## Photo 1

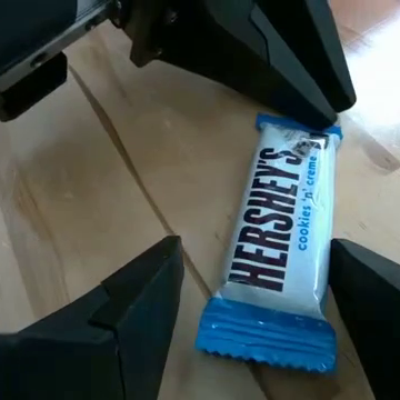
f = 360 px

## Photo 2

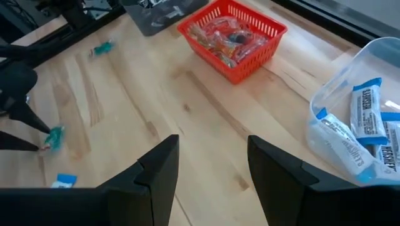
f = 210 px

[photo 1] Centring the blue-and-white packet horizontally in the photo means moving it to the left.
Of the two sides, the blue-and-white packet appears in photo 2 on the right.
